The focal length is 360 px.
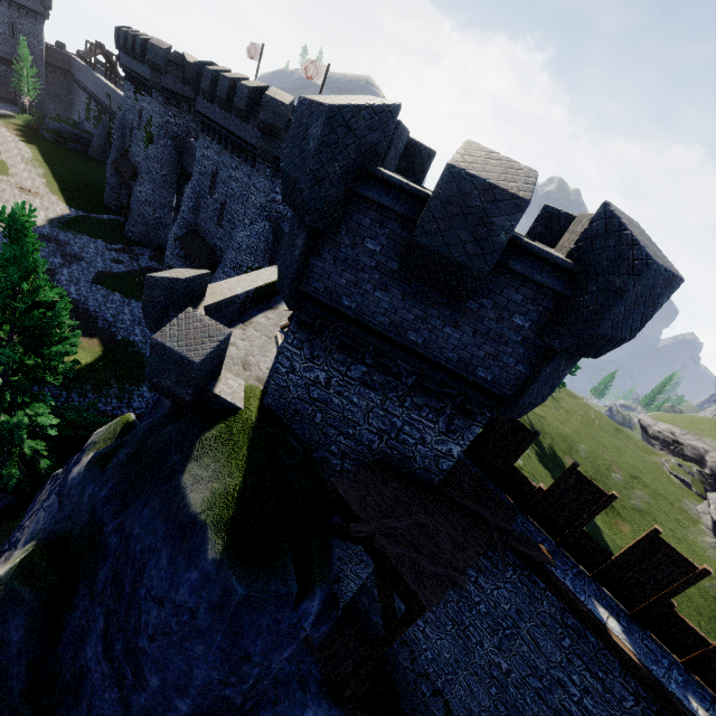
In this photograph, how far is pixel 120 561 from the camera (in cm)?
835

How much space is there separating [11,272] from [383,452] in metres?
11.8

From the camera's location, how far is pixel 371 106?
564cm

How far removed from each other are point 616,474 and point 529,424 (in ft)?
40.9

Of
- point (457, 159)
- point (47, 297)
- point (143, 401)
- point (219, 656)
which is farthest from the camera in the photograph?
point (143, 401)

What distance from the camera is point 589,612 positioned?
7777 mm

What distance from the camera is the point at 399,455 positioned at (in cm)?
877

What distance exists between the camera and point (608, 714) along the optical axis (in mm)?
7781

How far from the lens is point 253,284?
576 inches

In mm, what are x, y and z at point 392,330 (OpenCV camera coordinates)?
(677, -544, 7102)

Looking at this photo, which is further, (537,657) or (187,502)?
(537,657)

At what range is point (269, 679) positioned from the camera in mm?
7715

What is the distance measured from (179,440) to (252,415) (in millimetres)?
1910

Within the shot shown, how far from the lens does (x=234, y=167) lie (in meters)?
24.0

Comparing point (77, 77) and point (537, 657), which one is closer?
point (537, 657)

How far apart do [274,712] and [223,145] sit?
94.1ft

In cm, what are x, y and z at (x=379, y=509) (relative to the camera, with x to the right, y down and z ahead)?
(47, 323, 763)

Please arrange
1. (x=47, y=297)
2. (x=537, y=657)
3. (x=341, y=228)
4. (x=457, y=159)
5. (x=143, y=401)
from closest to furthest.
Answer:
1. (x=457, y=159)
2. (x=341, y=228)
3. (x=537, y=657)
4. (x=47, y=297)
5. (x=143, y=401)

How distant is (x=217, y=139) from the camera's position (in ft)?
82.6

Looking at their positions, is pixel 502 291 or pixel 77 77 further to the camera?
pixel 77 77

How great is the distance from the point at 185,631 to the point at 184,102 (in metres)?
41.5

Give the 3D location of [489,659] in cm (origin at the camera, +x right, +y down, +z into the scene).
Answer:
(353, 810, 962)

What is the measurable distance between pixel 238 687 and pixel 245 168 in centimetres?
2510
